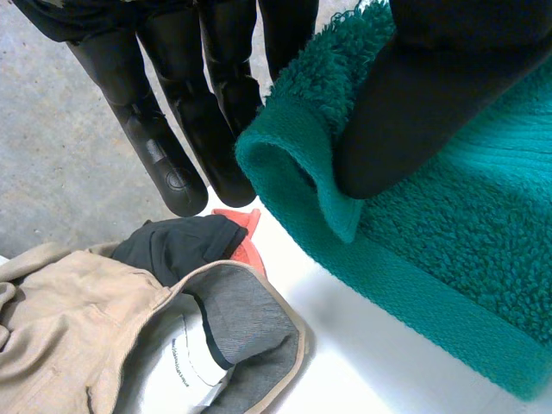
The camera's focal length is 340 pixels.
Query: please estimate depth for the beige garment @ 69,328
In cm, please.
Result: 26 cm from the camera.
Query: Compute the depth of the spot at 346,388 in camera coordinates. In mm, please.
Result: I'd say 170 mm.
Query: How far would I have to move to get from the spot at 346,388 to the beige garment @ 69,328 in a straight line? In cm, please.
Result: About 21 cm, straight-line.
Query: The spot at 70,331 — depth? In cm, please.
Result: About 26 cm from the camera.
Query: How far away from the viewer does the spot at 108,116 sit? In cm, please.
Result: About 53 cm.
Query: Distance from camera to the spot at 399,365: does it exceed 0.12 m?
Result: Yes
